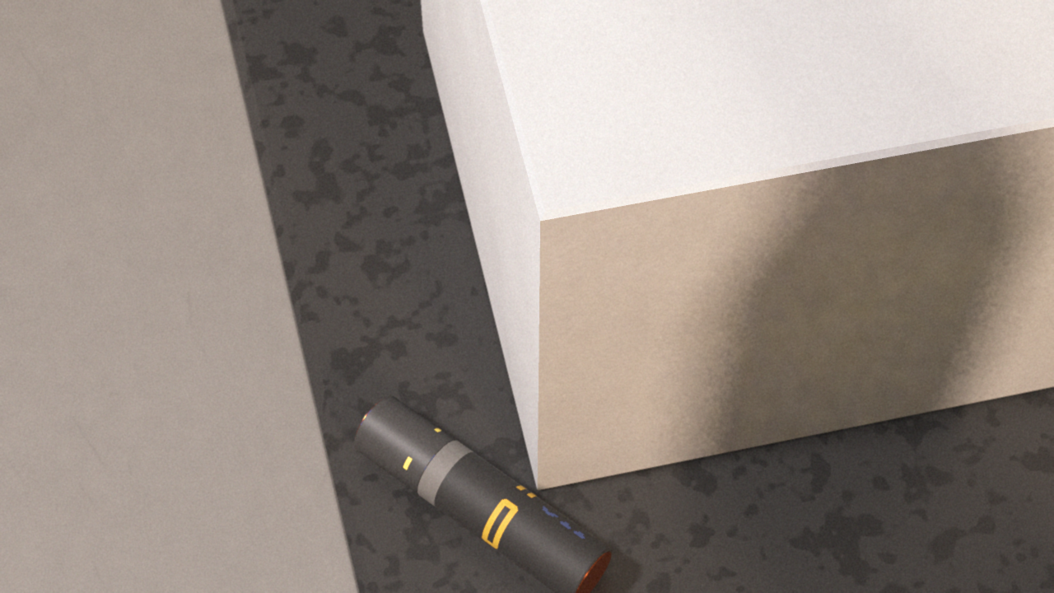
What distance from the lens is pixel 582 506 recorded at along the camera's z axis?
0.29m

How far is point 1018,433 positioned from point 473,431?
0.09 m

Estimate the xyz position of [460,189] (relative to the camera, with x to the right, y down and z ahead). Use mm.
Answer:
(-12, -19, 328)

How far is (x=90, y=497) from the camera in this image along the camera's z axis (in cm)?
106.0

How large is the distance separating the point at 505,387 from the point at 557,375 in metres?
0.04

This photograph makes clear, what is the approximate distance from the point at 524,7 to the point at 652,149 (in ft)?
0.10

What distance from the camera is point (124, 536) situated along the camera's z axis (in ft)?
3.44

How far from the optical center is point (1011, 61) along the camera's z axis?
0.24m

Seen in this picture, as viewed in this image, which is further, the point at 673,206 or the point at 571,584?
the point at 571,584

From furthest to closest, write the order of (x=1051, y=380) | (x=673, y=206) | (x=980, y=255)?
(x=1051, y=380), (x=980, y=255), (x=673, y=206)

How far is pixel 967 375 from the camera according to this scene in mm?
295

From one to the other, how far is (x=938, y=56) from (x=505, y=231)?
0.07 meters

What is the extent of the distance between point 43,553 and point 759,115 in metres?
0.88

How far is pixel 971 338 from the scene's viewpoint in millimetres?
284

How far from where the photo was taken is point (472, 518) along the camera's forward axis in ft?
0.94

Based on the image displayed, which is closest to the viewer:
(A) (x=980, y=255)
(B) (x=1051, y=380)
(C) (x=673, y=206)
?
(C) (x=673, y=206)

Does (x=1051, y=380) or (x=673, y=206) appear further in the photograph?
(x=1051, y=380)

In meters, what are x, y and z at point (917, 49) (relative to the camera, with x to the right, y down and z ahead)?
(0.052, -0.033, 0.244)

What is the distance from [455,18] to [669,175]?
6.5cm

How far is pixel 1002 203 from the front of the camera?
252 millimetres

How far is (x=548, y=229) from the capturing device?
9.16 inches

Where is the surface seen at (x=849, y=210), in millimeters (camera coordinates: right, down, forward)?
(43, -11, 245)

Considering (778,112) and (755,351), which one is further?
(755,351)
